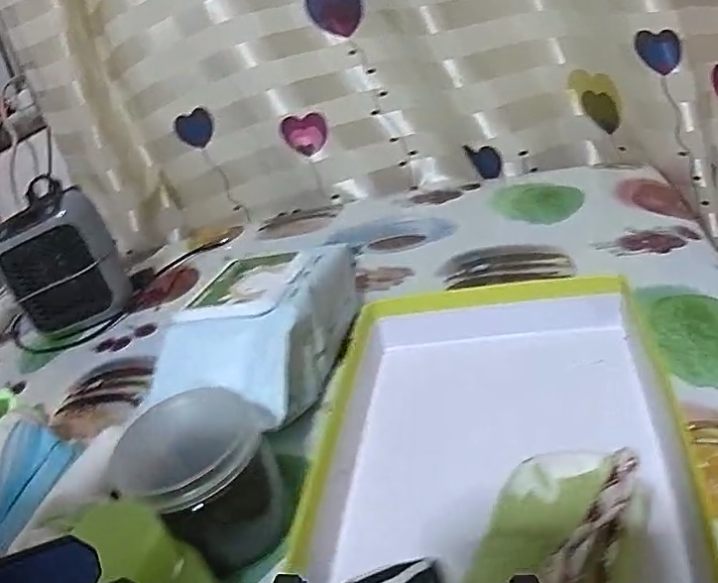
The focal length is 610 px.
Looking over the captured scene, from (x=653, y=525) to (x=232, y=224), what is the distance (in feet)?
1.934

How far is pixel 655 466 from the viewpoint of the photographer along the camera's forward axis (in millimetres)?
236

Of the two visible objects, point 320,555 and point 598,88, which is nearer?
point 320,555

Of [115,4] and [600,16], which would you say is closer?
[600,16]

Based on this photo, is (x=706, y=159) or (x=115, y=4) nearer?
(x=706, y=159)

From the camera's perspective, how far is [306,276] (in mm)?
362

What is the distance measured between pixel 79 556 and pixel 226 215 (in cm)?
59.0

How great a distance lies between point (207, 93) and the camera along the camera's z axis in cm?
64.6

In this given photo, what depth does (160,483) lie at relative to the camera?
0.229m

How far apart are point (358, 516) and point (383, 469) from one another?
2.9 centimetres

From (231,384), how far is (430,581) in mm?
155

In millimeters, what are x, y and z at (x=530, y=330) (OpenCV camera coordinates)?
(99, 21, 346)

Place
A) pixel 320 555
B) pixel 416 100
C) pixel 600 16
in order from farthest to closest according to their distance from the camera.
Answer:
pixel 416 100 → pixel 600 16 → pixel 320 555

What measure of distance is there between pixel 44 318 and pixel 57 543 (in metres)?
0.453

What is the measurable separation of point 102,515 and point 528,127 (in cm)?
56.6

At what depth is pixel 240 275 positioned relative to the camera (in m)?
0.372

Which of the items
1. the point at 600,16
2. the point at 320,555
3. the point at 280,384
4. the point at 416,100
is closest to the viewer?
the point at 320,555

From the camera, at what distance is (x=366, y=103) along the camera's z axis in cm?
66.1

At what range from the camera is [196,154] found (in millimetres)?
678

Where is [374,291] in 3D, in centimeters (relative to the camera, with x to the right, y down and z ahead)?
(1.1, 0.0, 45.6)

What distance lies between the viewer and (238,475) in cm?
23.3

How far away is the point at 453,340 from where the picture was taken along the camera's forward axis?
35.7cm

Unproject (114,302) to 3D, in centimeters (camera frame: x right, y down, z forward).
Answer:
(-23.0, 0.2, 54.8)
